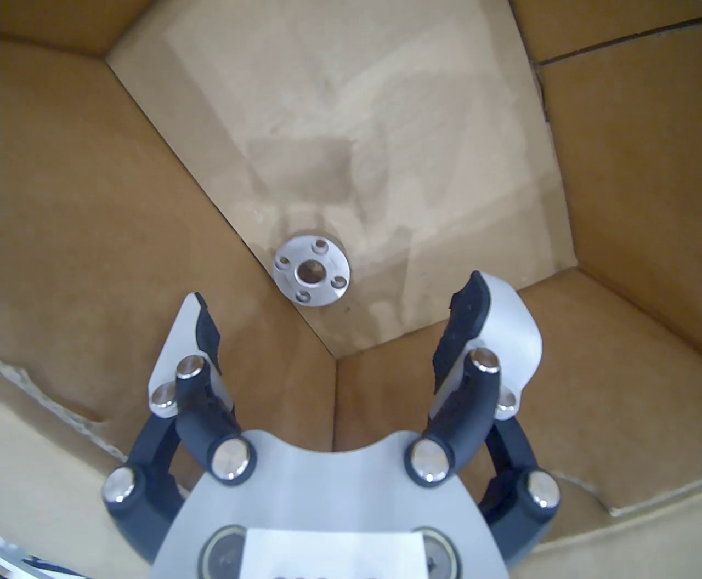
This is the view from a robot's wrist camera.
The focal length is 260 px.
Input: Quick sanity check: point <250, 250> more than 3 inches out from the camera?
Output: Yes.
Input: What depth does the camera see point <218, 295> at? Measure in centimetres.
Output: 16 centimetres.
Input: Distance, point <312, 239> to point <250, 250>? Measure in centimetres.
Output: 5 centimetres.
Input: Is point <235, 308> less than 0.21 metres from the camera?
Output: Yes.
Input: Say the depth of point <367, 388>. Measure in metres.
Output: 0.21 metres.
